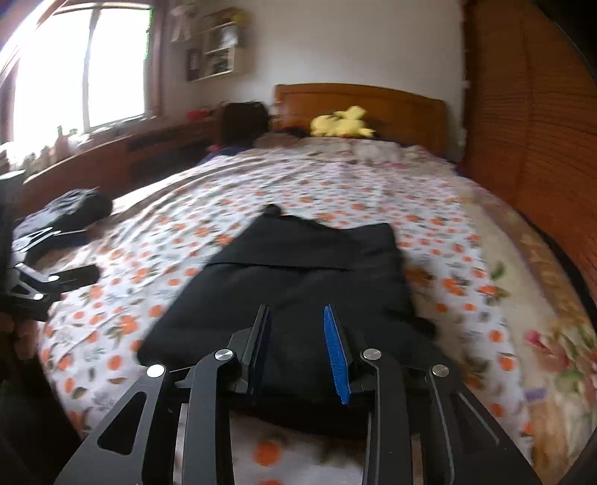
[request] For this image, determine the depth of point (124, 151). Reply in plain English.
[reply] The range from the camera to point (124, 151) is 39.9 inches.
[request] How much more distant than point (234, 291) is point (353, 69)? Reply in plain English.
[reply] How much farther point (353, 69) is than point (234, 291) from the camera: 48.3 inches.
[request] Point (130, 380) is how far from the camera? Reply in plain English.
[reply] In this image, the depth of point (130, 380) is roughly 6.3 inches.
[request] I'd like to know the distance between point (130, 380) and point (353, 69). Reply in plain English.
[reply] The Euclidean distance from point (130, 380) to point (353, 69) measures 86.9 inches.
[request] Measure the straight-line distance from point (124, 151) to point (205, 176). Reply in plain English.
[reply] Between point (124, 151) and point (205, 176), the distance is 34.1 inches.
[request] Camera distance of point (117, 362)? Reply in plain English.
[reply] In camera coordinates, point (117, 362) has a depth of 6.9 inches.
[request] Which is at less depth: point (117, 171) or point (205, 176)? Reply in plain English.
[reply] Out of point (117, 171) and point (205, 176), closest to the camera is point (205, 176).
